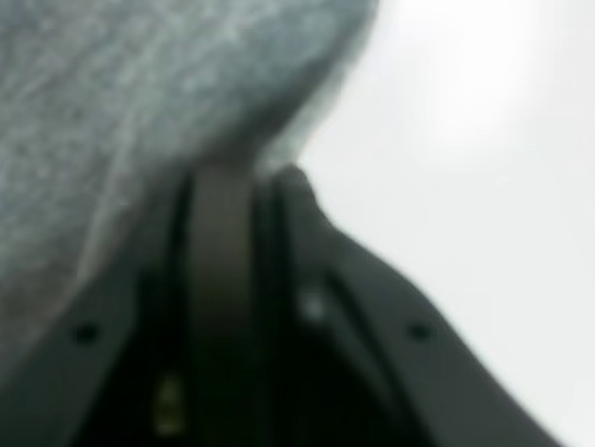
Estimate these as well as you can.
**Question:** Which one is less deep in the scene, the spot at pixel <487, 252> or the spot at pixel <113, 348>?
**Answer:** spot at pixel <113, 348>

**Question:** Give the depth of the spot at pixel <221, 76> relative to the camera. I need it in centimetres. Round it.
**Answer:** 12

**Question:** Work out how far the spot at pixel <26, 4> is from the camera's viewpoint. I need it in centimetres. Round it.
**Answer:** 13

